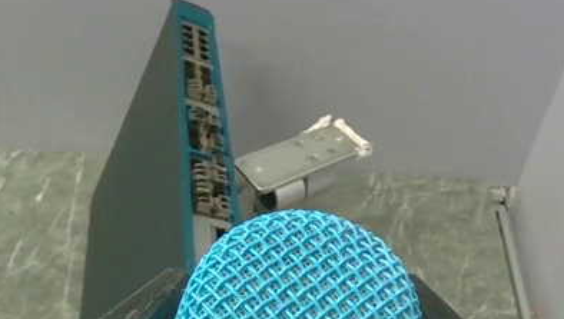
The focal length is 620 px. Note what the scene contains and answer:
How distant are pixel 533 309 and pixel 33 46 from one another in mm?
682

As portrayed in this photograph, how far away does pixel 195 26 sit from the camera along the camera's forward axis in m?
0.615

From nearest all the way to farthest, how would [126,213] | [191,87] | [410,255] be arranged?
[191,87] → [126,213] → [410,255]

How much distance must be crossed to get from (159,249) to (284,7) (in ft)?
1.228

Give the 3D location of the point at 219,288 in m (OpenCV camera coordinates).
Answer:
(-0.011, 0.022, 0.106)

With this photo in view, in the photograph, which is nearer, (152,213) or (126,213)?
(152,213)

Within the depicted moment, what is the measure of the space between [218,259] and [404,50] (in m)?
0.665

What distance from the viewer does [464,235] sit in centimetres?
78.6

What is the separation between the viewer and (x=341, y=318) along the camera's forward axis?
0.101m

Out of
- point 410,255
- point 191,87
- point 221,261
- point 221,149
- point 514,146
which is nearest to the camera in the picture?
point 221,261

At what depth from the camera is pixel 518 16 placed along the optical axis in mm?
696

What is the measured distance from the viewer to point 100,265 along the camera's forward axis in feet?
2.054

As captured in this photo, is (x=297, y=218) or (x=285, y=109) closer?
(x=297, y=218)

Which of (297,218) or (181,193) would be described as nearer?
(297,218)

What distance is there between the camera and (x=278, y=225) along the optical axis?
0.367 feet

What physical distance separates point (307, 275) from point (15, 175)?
0.820 metres

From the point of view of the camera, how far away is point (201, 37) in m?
0.604

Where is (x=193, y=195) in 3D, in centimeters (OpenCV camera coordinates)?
(-5.9, 2.5, 42.4)

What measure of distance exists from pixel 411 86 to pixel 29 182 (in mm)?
512

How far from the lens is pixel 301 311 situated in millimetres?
101

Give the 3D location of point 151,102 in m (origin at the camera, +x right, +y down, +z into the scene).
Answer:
(-0.123, -0.053, 0.598)

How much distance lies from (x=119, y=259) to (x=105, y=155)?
1.174ft

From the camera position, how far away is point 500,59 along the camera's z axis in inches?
28.95
